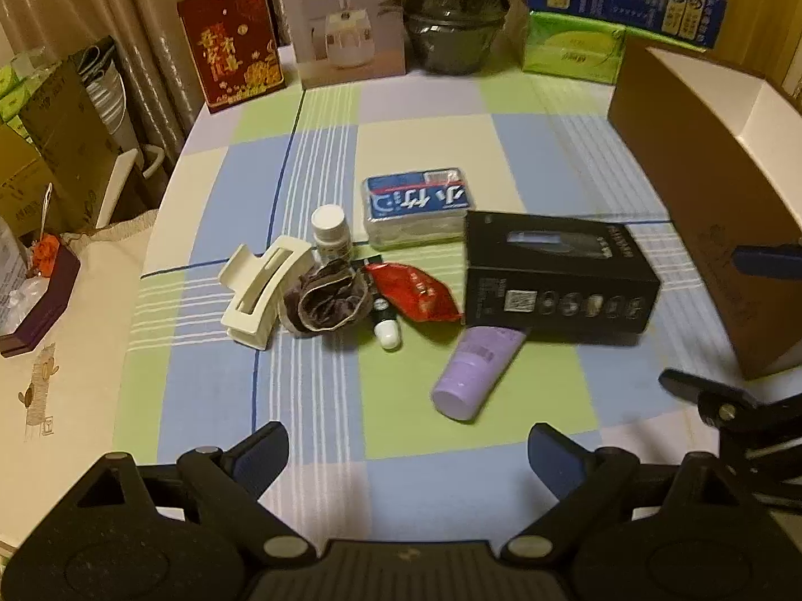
### If a gripper is opened to exactly fit the black carton at (536,272) and then used on the purple tube, would the opening be too wide or too narrow?
too wide

### Suppose the purple tube gets the label 'smaller item' and the black carton at (536,272) gets 'larger item'. Is that labeling mistaken?
no

